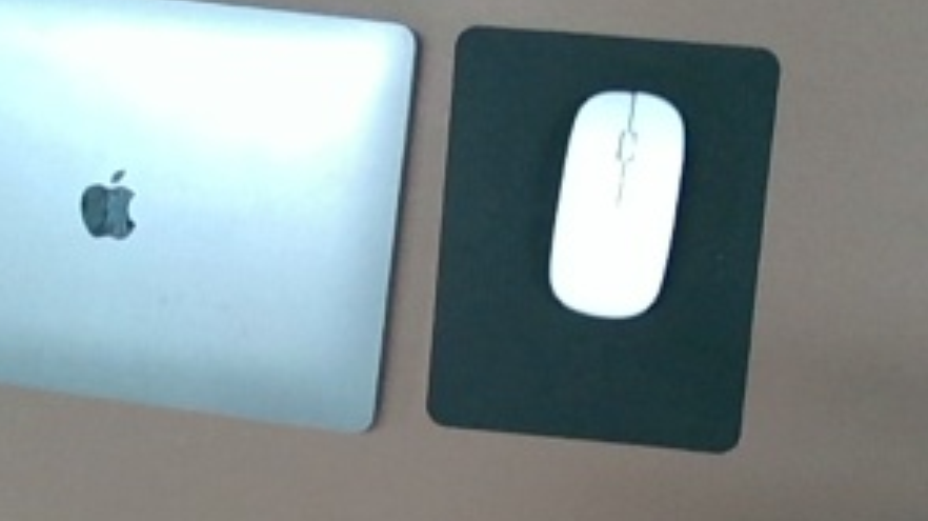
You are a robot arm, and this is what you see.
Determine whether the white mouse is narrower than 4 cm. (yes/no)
No
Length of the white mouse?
Tip to tip, the white mouse measures about 11.4 cm.
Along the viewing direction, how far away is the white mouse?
The white mouse has a depth from the camera of 61.5 cm.
